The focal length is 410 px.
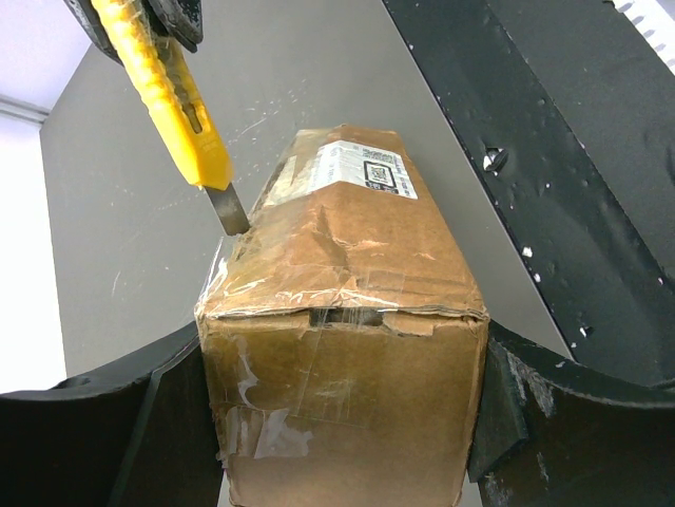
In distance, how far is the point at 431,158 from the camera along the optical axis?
31.0 centimetres

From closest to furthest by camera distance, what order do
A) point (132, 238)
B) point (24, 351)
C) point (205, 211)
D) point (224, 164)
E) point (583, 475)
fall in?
1. point (583, 475)
2. point (224, 164)
3. point (205, 211)
4. point (132, 238)
5. point (24, 351)

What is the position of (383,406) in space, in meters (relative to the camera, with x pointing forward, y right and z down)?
(0.104, 0.010, 0.038)

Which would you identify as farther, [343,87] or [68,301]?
[68,301]

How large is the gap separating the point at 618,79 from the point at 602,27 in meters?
0.035

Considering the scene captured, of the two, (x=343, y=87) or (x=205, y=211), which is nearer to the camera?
(x=343, y=87)

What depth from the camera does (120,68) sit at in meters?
0.633

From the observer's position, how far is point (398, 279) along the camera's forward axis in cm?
10.6

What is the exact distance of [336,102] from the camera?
36.9 centimetres

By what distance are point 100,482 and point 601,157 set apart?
0.896 ft

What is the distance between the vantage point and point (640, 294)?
0.224m

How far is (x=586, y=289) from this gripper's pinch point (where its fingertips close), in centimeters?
17.0

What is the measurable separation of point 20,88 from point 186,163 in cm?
93.4

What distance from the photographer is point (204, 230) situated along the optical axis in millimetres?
474

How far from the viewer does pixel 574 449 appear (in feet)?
0.204

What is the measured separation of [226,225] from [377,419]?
7.7 cm

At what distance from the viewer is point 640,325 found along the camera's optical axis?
0.224 metres

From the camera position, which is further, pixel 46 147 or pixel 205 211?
pixel 46 147

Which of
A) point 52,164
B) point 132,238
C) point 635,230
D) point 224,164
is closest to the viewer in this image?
point 224,164

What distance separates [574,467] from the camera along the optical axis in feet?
0.209

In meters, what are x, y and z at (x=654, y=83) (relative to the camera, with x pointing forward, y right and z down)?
(0.226, 0.172, -0.094)

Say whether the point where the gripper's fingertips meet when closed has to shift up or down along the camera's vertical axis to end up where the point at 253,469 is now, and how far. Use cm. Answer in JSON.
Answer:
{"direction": "down", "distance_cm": 4.0}

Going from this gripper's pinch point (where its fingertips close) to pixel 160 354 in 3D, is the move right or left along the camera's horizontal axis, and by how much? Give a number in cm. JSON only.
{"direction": "left", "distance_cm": 4.2}

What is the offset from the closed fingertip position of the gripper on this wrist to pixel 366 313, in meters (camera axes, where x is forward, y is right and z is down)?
(-0.054, 0.004, -0.006)

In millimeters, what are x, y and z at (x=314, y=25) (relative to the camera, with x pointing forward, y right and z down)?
(392, -27, -219)

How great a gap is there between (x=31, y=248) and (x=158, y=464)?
855 mm

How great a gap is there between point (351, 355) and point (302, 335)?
0.50 inches
